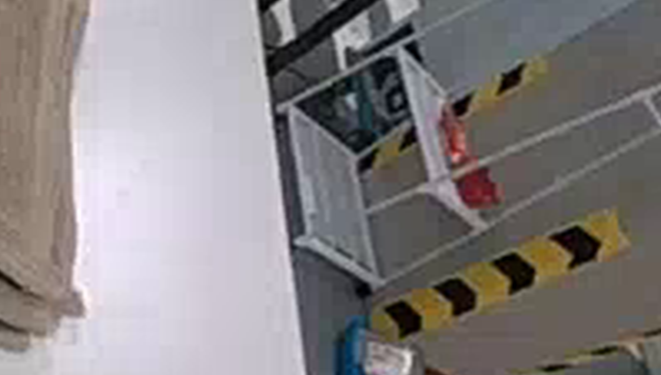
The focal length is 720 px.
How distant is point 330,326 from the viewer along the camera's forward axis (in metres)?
2.149

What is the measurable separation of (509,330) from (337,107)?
3.511 ft

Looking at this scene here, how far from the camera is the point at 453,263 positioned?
7.318ft

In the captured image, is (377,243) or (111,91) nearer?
(111,91)

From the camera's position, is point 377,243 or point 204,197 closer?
point 204,197

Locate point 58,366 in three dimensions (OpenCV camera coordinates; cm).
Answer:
(-11.6, 7.6, 29.1)

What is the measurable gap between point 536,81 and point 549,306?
0.707 meters

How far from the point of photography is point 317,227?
216.0 centimetres

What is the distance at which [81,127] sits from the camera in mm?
382

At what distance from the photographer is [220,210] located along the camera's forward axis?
452 millimetres

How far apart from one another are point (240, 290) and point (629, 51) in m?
2.053

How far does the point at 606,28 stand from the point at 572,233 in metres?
0.668

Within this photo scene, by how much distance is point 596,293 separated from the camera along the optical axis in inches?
88.71

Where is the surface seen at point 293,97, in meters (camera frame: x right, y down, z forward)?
(-0.127, -0.289, 2.404)

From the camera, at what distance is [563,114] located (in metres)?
2.249

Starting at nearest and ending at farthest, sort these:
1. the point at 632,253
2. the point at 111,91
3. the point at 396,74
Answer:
the point at 111,91, the point at 632,253, the point at 396,74

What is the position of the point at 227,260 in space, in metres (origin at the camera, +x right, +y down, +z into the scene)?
(-0.063, 0.045, 0.433)

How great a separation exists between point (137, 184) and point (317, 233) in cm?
175.2

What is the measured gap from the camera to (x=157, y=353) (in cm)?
34.5

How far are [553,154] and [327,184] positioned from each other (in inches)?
27.03

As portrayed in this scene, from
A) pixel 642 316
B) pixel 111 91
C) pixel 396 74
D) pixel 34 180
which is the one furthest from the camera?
pixel 396 74

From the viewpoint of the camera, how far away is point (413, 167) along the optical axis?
2.508 m

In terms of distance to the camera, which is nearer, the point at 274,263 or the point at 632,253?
the point at 274,263
